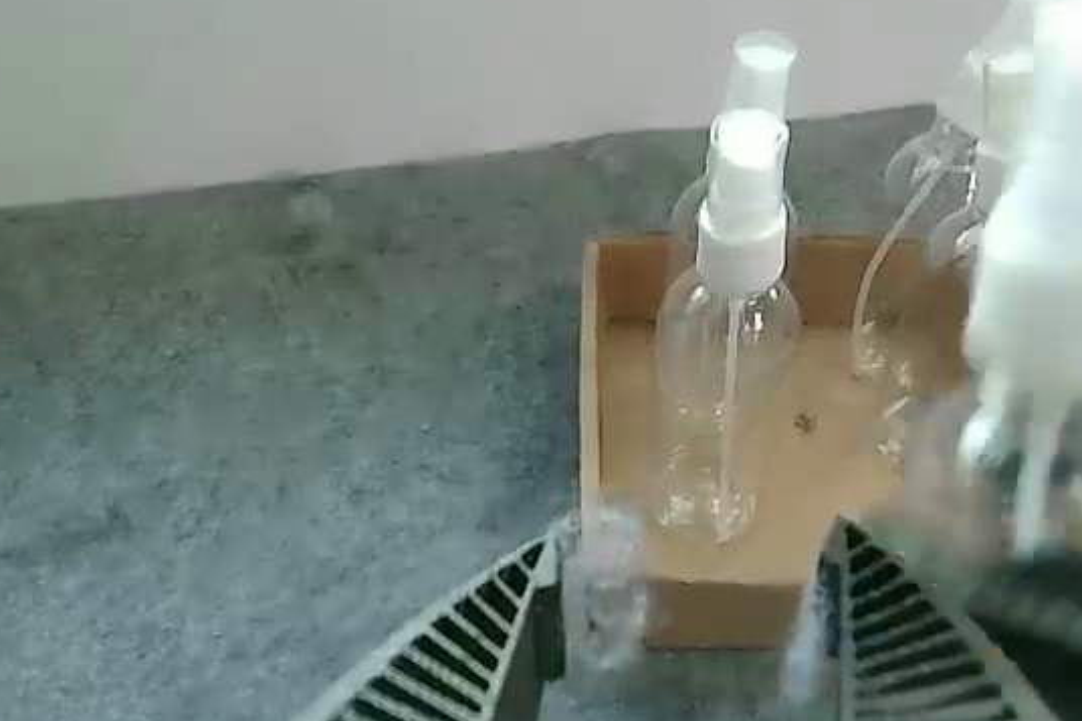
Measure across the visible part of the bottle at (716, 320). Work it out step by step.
Actual span ≈ 3.9 cm
Edge pixels: (660, 307), (796, 340)
Span in the image = √((796 - 660)² + (340 - 307)²) = 140 px
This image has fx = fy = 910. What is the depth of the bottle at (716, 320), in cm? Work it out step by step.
Depth = focal length × actual span / span in the image = 910 × 3.9 / 140 = 25.4 cm
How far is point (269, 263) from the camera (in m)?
0.400
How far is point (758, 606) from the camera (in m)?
0.258
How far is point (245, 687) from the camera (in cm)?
26.9
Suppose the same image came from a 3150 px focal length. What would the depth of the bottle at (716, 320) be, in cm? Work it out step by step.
Depth = focal length × actual span / span in the image = 3150 × 3.9 / 140 = 87.8 cm
